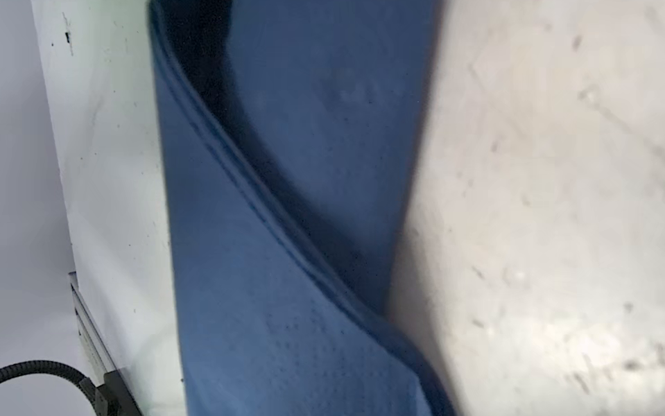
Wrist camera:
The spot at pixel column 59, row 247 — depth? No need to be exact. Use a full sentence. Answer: The scene depth at the spot at pixel column 59, row 247 is 60 cm.
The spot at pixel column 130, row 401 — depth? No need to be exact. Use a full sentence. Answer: The scene depth at the spot at pixel column 130, row 401 is 38 cm.
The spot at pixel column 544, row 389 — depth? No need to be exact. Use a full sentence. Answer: The scene depth at the spot at pixel column 544, row 389 is 7 cm.
